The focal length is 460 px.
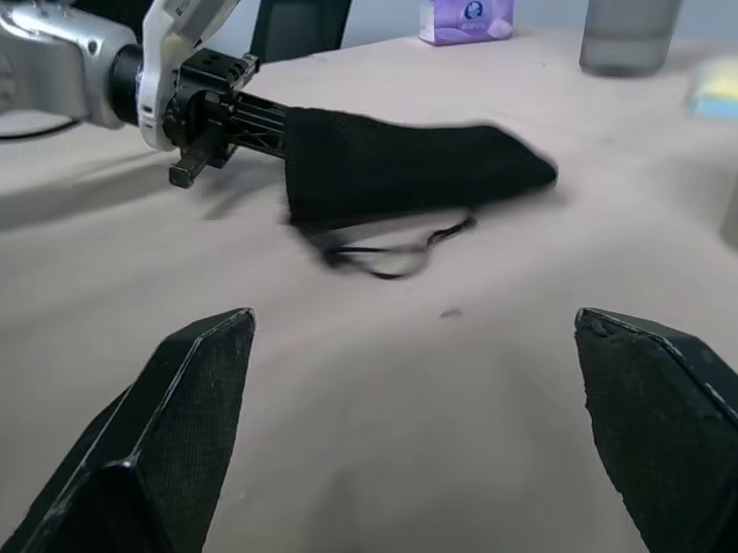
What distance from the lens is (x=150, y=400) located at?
0.206 feet

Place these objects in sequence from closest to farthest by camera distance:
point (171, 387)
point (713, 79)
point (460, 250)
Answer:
point (171, 387) → point (460, 250) → point (713, 79)

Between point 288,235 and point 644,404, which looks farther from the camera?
point 288,235

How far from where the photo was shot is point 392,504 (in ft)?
0.382

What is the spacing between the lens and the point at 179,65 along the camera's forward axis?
256mm

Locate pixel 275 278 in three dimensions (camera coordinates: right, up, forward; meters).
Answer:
(-0.042, -0.001, 0.205)

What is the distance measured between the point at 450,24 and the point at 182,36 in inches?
20.38

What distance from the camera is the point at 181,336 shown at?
7.7 cm

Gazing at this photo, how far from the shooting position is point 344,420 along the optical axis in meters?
0.138

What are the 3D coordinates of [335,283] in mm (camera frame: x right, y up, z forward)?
(-14, -3, 199)

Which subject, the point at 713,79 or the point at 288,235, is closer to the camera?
the point at 288,235

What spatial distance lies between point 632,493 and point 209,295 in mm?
170

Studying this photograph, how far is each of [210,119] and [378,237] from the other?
0.424 feet

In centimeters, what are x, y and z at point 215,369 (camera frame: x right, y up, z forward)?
(-2.7, -1.6, 7.9)

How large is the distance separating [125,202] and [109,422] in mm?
269

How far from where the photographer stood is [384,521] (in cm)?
11.3

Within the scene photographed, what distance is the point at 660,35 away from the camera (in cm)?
42.4

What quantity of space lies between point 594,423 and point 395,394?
0.067 m

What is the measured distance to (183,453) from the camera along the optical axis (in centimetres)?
6.6

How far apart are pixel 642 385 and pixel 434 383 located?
0.255 ft

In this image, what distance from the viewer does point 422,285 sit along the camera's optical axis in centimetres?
19.3

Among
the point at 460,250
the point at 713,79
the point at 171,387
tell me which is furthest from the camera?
the point at 713,79
